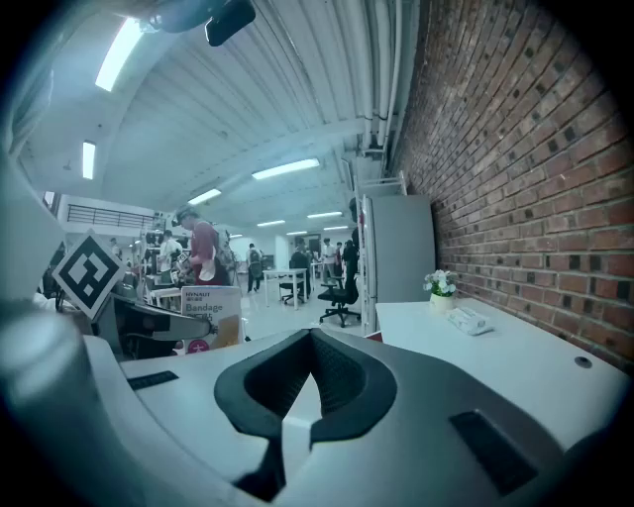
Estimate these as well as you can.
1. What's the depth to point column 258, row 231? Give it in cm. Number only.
419.6
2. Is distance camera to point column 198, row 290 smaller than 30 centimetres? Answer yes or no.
yes
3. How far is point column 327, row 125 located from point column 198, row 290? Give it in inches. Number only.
100.0
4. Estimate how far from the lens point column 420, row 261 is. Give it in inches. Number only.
40.9
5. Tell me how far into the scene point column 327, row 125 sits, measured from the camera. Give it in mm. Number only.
1772
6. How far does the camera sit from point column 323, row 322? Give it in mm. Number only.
2221
